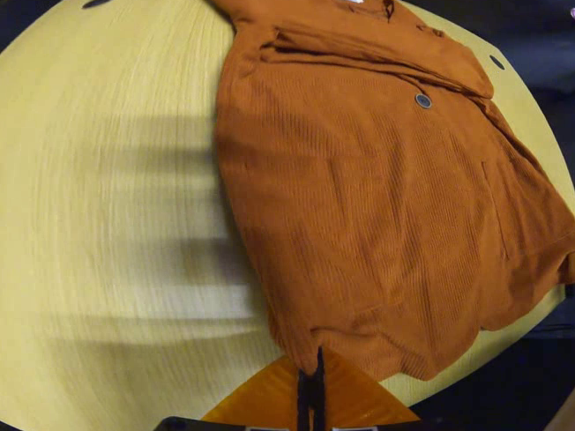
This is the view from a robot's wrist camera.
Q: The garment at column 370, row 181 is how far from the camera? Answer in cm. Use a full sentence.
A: The depth of the garment at column 370, row 181 is 22.7 cm.
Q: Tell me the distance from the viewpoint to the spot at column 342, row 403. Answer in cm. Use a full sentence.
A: The spot at column 342, row 403 is at a depth of 8.1 cm.
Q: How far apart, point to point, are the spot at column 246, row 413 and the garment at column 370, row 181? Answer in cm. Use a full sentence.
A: As the crow flies, the spot at column 246, row 413 to the garment at column 370, row 181 is 20.7 cm.
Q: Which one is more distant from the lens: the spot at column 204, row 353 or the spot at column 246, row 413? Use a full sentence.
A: In terms of distance to the camera, between the spot at column 204, row 353 and the spot at column 246, row 413 the larger belongs to the spot at column 204, row 353.
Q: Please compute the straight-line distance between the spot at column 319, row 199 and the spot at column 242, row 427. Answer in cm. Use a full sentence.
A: The segment joining the spot at column 319, row 199 and the spot at column 242, row 427 has a length of 17.5 cm.
